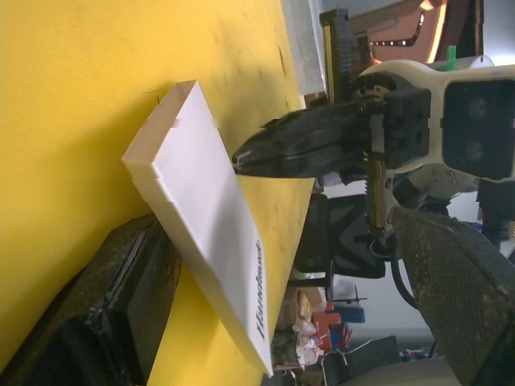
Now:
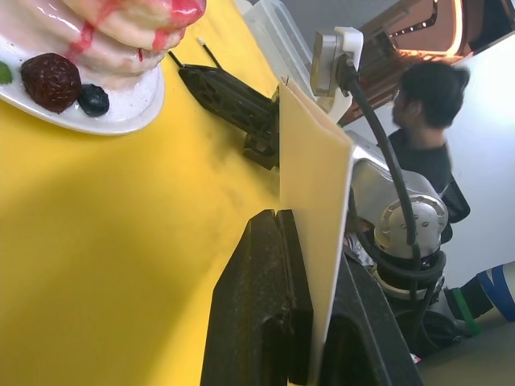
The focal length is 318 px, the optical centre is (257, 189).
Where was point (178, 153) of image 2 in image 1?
[175, 39]
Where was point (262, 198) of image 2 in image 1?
hidden
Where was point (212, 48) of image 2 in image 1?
out of view
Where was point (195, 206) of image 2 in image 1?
hidden
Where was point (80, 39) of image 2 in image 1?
out of view
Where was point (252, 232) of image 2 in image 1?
on the gripper
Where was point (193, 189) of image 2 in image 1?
hidden
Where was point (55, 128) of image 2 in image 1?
out of view
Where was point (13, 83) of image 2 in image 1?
out of view
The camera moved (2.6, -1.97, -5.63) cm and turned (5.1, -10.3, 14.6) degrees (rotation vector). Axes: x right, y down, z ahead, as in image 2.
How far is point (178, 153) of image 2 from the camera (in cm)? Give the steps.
In image 1: (175, 39)
Lens distortion: small
Without the rotation = (175, 39) rotated by (-5.1, 10.3, -14.6) degrees = (206, 93)
Parallax in y = 93 - 153 = -60 px
Pixels from centre = 93 - 189 = -96 px
Depth = (focal length · move down - pixels from centre · move ahead) / parallax = (318 · (-1.97) - (-96) · (-5.63)) / (-60) = (-626.46 - 540.48) / (-60) = -1166.94 / (-60) = 19.4 cm
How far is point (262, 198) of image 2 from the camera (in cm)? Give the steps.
In image 1: hidden, so can't triangulate
Estimated depth ≈ 26.2 cm
